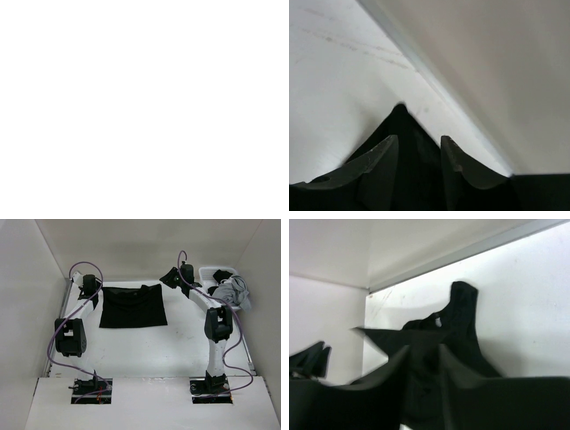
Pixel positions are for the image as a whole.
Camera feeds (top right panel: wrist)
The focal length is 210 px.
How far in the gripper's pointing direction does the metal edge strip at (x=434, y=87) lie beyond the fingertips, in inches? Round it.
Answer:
9 inches in the pointing direction.
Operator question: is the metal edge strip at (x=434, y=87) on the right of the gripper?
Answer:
Yes.
